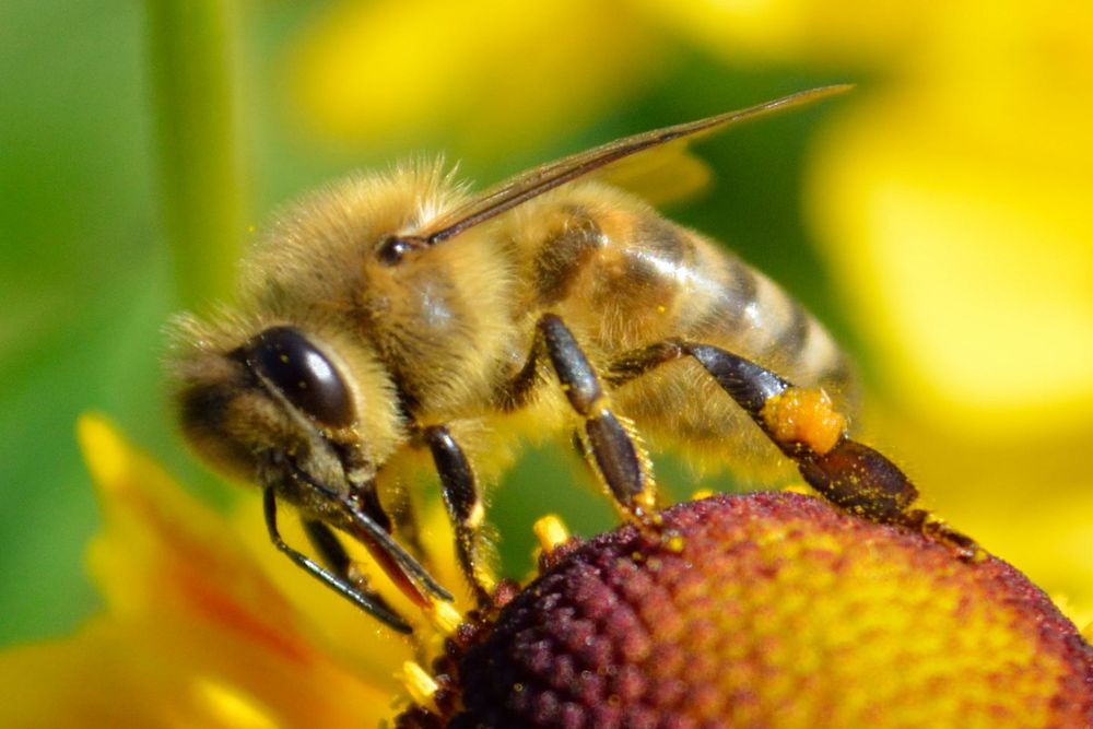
What's the distance from my viewpoint to the honey bee?
Answer:
Approx. 6 cm
